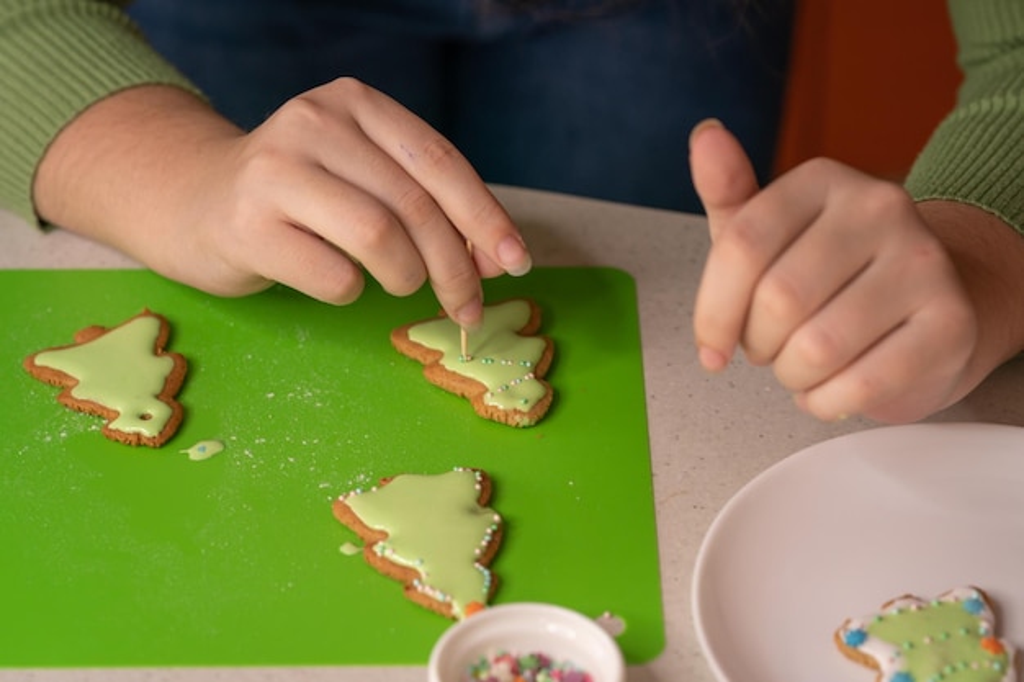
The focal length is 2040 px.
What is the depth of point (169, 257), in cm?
85.1
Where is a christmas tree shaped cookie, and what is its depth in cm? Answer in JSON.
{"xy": [431, 537], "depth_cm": 73.3}
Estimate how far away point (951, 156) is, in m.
0.858
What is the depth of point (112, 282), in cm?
87.2
